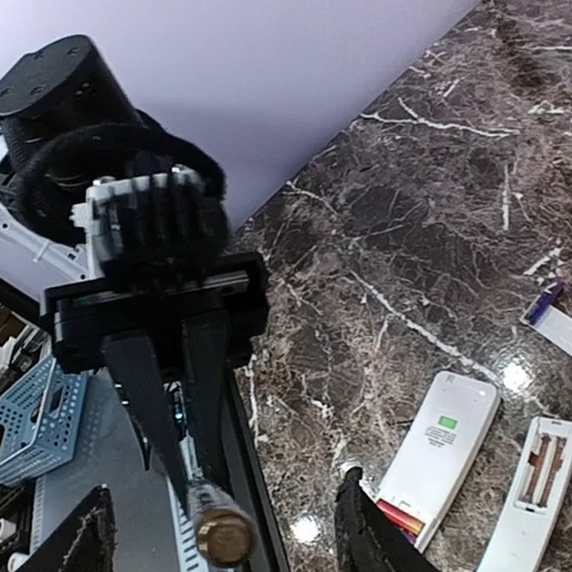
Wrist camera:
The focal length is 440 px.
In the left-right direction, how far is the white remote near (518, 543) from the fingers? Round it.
Right by 18 cm.

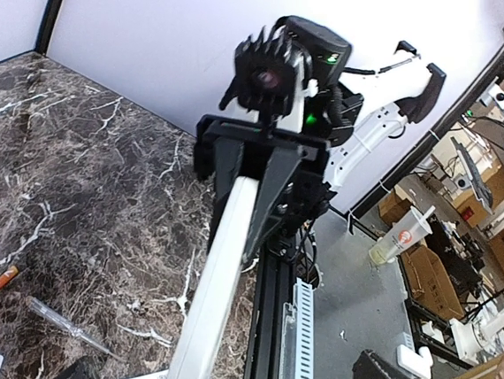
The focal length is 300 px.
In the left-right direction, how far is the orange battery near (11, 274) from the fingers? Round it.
Left by 24 cm.

